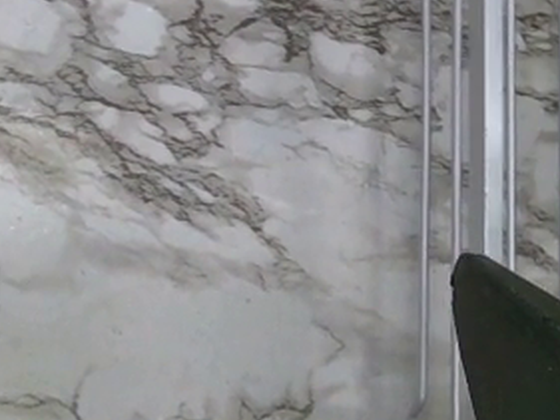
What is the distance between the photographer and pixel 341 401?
1.085 feet

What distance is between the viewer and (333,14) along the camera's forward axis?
329mm

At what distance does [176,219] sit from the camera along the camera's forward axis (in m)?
0.310

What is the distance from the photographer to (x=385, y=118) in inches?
13.23

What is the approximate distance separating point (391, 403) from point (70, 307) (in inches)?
5.52

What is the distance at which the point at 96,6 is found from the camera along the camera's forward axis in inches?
11.83

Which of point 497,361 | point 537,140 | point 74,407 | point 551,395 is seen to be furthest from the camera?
point 537,140

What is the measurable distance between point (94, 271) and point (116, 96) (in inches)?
2.70

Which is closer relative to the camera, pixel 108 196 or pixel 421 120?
pixel 108 196

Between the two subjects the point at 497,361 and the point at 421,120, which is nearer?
the point at 497,361

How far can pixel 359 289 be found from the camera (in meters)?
0.333

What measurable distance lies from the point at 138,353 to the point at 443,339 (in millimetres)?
132

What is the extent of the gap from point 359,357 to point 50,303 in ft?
0.422

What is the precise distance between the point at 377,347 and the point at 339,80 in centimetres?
11.4

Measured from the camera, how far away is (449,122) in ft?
1.133

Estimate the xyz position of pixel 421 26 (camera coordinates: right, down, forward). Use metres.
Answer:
(0.062, -0.081, 0.341)

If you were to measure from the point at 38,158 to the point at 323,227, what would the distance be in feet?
0.388

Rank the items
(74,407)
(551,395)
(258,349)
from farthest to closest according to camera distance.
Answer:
(258,349), (74,407), (551,395)

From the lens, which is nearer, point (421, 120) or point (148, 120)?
point (148, 120)

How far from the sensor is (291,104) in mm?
324

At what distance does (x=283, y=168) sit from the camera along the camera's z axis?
0.323 meters

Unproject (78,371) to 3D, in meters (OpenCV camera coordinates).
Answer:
(-0.077, 0.062, 0.299)

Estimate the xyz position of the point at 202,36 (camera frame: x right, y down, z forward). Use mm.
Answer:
(-32, -70, 313)
